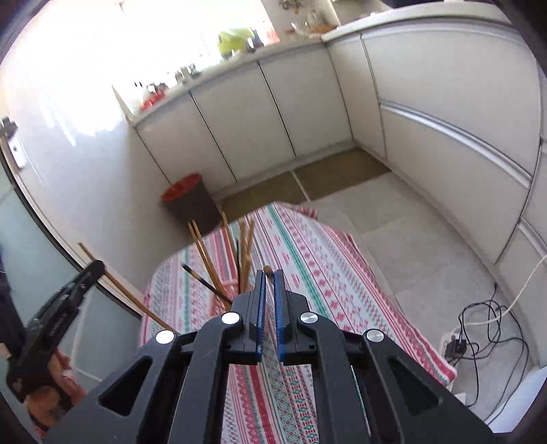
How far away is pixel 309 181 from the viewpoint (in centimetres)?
117.8

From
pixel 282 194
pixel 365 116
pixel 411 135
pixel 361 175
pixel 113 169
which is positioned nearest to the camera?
pixel 411 135

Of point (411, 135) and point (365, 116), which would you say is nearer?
point (411, 135)

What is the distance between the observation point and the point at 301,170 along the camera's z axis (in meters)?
1.29

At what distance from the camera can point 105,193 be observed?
2.168 ft

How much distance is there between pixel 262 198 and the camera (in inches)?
48.09

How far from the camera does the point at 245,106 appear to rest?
101.5 cm

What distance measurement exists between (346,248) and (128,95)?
1.43 meters

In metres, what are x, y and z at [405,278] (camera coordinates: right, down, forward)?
(0.442, 0.173, 0.570)

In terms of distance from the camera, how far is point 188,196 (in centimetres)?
102.6

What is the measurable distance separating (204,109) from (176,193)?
52.1cm

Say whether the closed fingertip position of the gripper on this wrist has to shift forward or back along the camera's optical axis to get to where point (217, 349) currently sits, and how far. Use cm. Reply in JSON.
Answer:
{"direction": "back", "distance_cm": 7.1}

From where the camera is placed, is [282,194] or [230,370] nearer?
[230,370]

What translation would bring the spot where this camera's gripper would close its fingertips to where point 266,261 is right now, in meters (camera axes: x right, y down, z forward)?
(-0.011, 0.051, 0.384)

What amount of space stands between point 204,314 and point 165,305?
0.516 ft

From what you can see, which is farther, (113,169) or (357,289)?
(113,169)

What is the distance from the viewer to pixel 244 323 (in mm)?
78

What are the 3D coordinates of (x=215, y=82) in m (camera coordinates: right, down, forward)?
(-0.288, -0.757, 0.902)

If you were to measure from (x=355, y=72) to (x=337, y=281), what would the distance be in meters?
0.94

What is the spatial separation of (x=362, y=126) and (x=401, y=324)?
3.473 ft

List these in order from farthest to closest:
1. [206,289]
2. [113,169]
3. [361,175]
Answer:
[361,175] → [113,169] → [206,289]

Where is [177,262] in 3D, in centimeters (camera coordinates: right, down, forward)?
(-30.5, 12.2, 64.0)

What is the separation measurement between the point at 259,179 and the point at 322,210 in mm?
525

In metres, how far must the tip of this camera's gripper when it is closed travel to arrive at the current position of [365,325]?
0.28

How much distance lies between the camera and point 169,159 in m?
1.13

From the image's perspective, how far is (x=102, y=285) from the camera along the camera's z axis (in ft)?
1.41

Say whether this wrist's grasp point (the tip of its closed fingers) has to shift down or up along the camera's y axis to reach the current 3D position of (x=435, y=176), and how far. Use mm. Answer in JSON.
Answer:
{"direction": "up", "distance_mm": 216}
